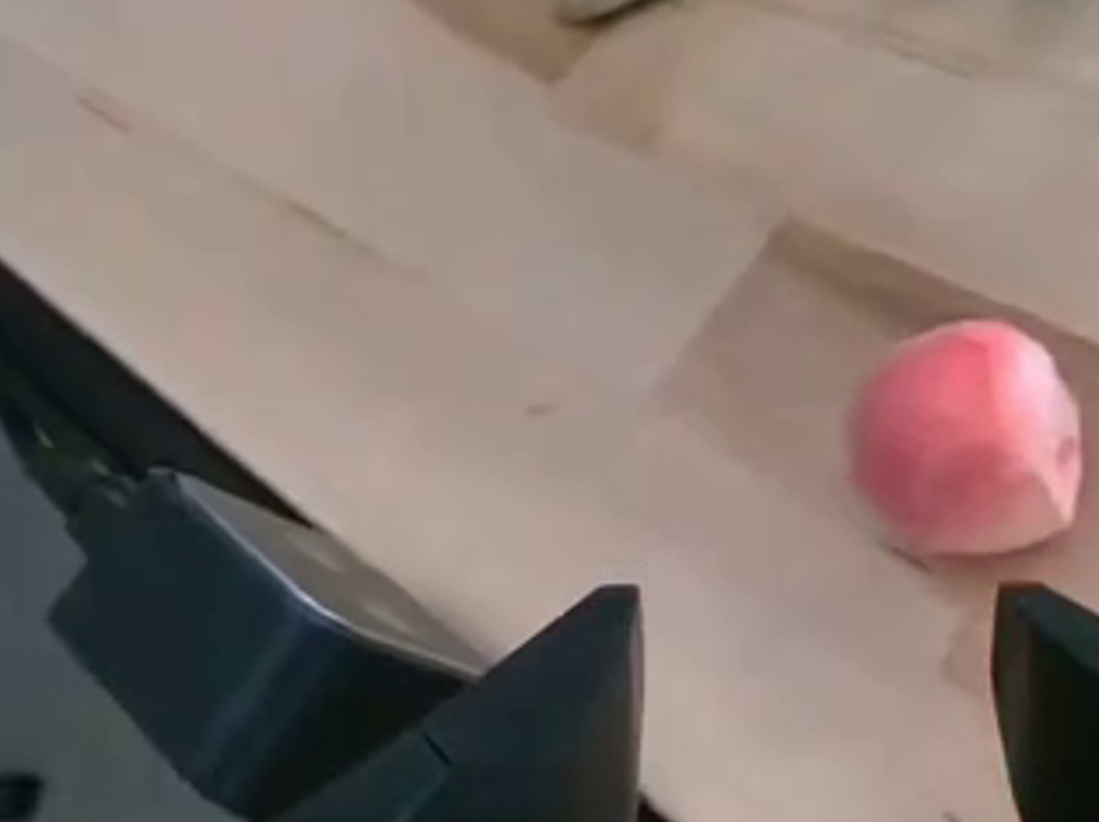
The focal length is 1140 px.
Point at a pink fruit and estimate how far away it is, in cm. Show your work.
Pixel: (964, 414)
Edges: (964, 323), (964, 554)
Size in pixels = 554 - 323 = 231 px
Actual size ≈ 3.1 cm
Depth = focal length * actual size / size in pixels = 1140 * 3.1 / 231 = 15.3 cm
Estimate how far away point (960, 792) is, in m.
0.15
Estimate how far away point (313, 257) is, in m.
0.25
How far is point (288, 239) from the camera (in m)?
0.25
